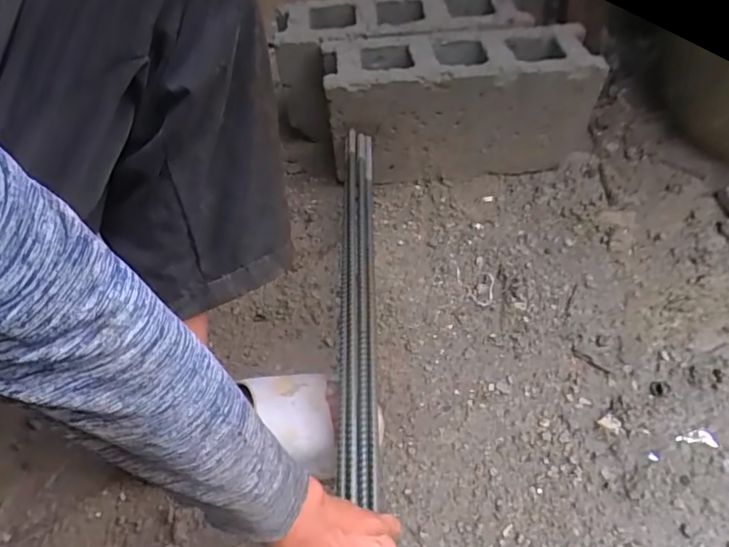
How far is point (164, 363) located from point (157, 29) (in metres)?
0.19

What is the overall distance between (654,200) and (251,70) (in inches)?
25.93

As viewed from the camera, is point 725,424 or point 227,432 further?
point 725,424

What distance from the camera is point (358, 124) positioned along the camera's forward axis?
0.74m

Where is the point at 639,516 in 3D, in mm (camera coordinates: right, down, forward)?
(286, 253, 538)

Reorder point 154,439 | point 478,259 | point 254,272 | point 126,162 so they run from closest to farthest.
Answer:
point 154,439
point 126,162
point 254,272
point 478,259

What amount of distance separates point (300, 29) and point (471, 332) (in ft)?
1.57

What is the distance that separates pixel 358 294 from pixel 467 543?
0.959 ft

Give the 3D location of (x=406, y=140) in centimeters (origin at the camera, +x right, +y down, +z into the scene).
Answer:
(6.3, -19.6, 76.3)

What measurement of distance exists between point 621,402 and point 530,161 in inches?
15.18

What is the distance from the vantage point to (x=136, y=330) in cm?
27.9

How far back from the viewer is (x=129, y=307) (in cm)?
27.6

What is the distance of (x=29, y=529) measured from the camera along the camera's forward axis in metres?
0.55

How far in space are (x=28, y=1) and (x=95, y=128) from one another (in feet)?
0.24

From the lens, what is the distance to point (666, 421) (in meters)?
0.59

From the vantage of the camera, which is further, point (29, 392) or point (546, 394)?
point (546, 394)

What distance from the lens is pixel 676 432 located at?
58.2 centimetres

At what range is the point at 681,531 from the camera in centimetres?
52.5

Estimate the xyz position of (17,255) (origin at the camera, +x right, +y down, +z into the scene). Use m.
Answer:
(-0.154, -0.008, 0.230)

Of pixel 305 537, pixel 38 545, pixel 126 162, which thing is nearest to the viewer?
pixel 126 162

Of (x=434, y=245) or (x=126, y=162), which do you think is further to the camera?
(x=434, y=245)

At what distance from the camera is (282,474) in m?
0.38

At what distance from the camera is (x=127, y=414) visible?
0.968ft
